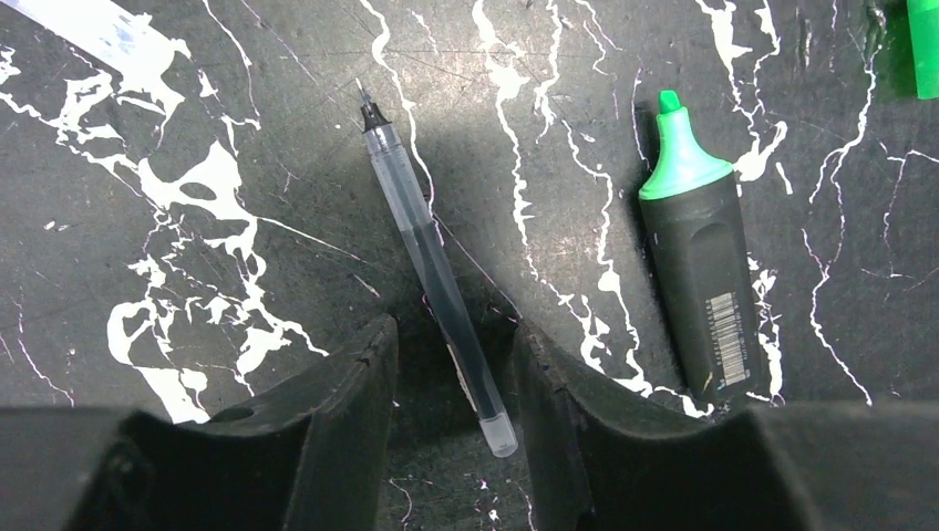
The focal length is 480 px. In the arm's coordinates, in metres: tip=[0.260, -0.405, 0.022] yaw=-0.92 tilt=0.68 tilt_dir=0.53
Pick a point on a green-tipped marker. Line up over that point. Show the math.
Green-tipped marker: pixel (689, 201)
Where the gripper would land: (453, 327)
Error right in the picture ≈ 0.064 m
Error up in the picture ≈ 0.040 m
Picture right, in the arm's axes = (cos(yaw), sin(yaw)) = (cos(-0.92), sin(-0.92)) = (0.606, -0.796)
Picture up, in the arm's axes = (-sin(yaw), cos(yaw)) = (0.796, 0.606)
Move = error right * picture right + error up * picture up = 0.064 * (0.606, -0.796) + 0.040 * (0.796, 0.606) = (0.071, -0.027) m
Goal = tip + move = (0.260, -0.405) + (0.071, -0.027) = (0.331, -0.432) m
Length of the move = sqrt(0.071^2 + (-0.027)^2) = 0.076 m
Lined up already (within 0.02 m)? 0.076 >= 0.02, so no
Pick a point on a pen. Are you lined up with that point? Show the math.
Pen: pixel (385, 149)
Where the gripper would land: (453, 327)
Error right in the picture ≈ -0.019 m
Error up in the picture ≈ 0.054 m
Picture right, in the arm's axes = (cos(yaw), sin(yaw)) = (cos(-0.92), sin(-0.92)) = (0.606, -0.796)
Picture up, in the arm's axes = (-sin(yaw), cos(yaw)) = (0.796, 0.606)
Move = error right * picture right + error up * picture up = -0.019 * (0.606, -0.796) + 0.054 * (0.796, 0.606) = (0.031, 0.048) m
Goal = tip + move = (0.260, -0.405) + (0.031, 0.048) = (0.291, -0.357) m
Length of the move = sqrt(0.031^2 + 0.048^2) = 0.057 m
Lined up (within 0.02 m)? 0.057 >= 0.02, so no
